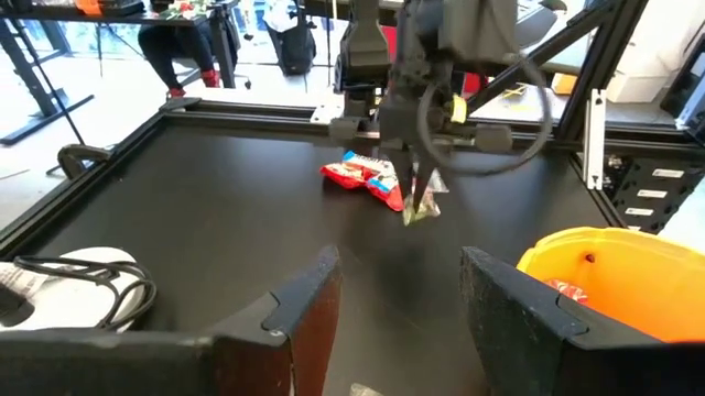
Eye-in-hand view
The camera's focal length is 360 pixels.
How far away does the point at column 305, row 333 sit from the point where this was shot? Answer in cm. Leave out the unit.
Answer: 6.8
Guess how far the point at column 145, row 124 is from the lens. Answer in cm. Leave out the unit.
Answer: 62.9
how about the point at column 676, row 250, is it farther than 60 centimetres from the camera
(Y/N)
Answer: N
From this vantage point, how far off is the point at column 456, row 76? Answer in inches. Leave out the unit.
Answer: 13.5
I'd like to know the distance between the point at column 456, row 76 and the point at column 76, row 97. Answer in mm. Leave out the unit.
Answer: 3231
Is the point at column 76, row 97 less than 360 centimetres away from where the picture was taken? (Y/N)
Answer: Y
